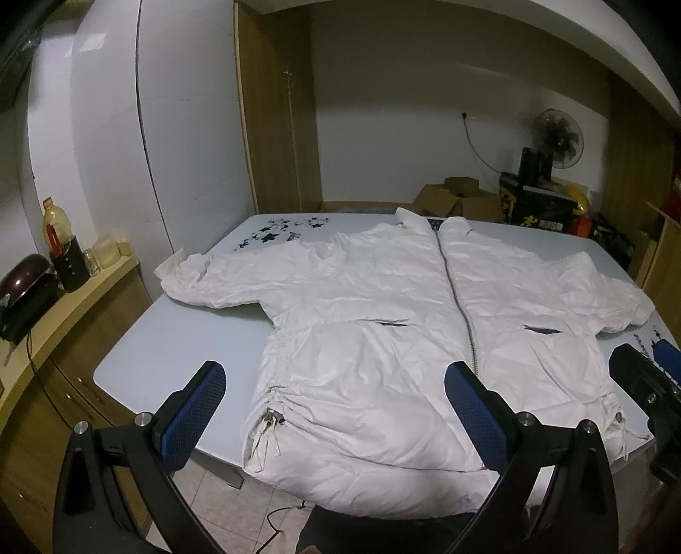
Q1. Give me the difference in range between the spot at (x=351, y=205) and the spot at (x=191, y=223), the first being farther. Round it. Answer in a sentence.
A1. The extra depth of the spot at (x=351, y=205) over the spot at (x=191, y=223) is 140 cm.

Q2. Give me the difference in range between the spot at (x=521, y=136) and the spot at (x=125, y=324), the first being farther. Round it. Answer in a sentence.
A2. The extra depth of the spot at (x=521, y=136) over the spot at (x=125, y=324) is 81 cm.

Q3. Give me the difference in range between the spot at (x=210, y=102) and the spot at (x=330, y=489), the first being farther. Round it. Answer in a sentence.
A3. The extra depth of the spot at (x=210, y=102) over the spot at (x=330, y=489) is 43 cm.

Q4. What's the depth to the spot at (x=539, y=407)? Round it. Answer in a sentence.
A4. The spot at (x=539, y=407) has a depth from the camera of 24 cm.

Q5. Distance of the spot at (x=191, y=223) relative to the spot at (x=539, y=407)? Round it. Answer in a sentence.
A5. The distance separating the spot at (x=539, y=407) and the spot at (x=191, y=223) is roughly 89 cm.

